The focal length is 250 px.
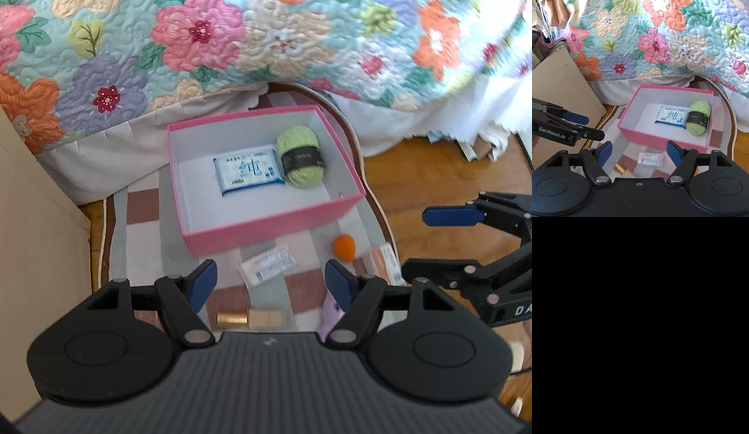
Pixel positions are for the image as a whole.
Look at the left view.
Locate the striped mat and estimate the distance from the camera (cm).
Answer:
(143, 240), 38.9 cm

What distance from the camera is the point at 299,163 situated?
43.1 centimetres

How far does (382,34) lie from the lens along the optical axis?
291 millimetres

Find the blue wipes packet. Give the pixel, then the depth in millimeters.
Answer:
[249, 174], 459 millimeters

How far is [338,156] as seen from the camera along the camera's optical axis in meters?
0.420

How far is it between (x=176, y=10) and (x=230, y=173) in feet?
1.010

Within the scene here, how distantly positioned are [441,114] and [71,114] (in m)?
0.837

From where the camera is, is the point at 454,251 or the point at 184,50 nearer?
the point at 184,50

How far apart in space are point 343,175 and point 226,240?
22.7 centimetres

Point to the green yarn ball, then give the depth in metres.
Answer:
(301, 157), 0.432 metres

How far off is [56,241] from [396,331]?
0.393 meters

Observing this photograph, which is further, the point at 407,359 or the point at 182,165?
the point at 182,165

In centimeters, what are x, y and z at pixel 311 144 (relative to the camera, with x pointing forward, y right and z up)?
(44.0, 7.8, 11.3)

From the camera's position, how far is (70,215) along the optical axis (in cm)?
30.9

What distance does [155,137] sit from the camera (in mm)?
415

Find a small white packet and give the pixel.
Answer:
(267, 269)

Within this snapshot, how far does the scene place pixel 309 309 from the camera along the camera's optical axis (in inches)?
14.94

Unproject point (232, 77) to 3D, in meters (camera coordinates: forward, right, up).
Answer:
(0.397, -0.064, 0.228)

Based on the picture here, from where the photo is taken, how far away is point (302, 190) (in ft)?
1.570

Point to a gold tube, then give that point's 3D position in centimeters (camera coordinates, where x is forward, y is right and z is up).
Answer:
(233, 319), at (33.2, -5.1, -16.3)

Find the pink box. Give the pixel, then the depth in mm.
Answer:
(273,230), 381 mm

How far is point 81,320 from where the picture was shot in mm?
55
